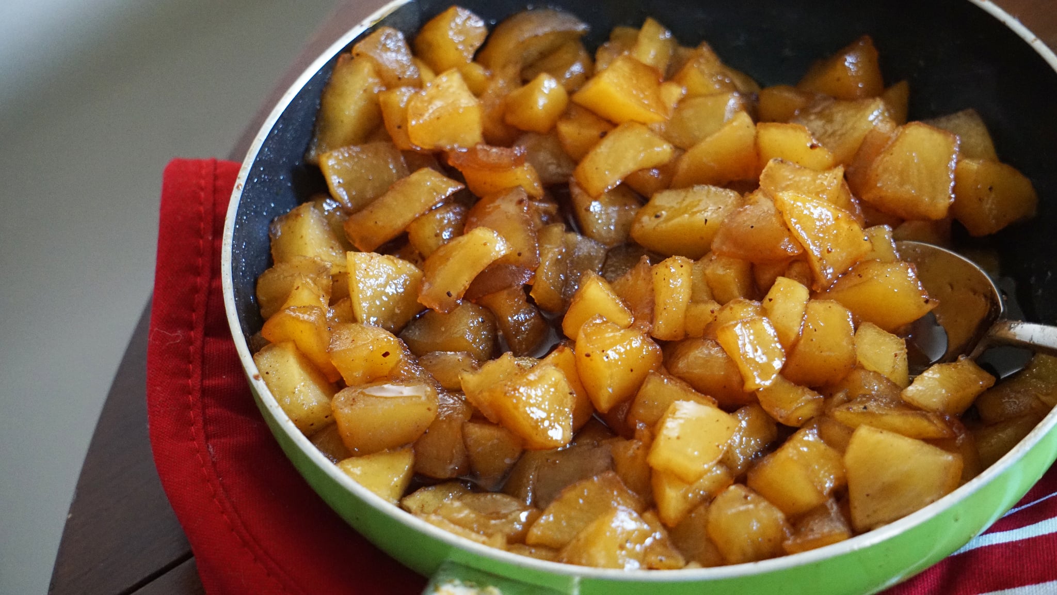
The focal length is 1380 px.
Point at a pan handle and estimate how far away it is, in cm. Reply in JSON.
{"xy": [484, 583], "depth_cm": 31.6}
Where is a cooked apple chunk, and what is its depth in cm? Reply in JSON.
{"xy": [399, 207], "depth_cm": 40.3}
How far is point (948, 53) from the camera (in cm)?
43.2
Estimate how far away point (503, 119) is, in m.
0.436
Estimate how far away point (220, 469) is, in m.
0.368
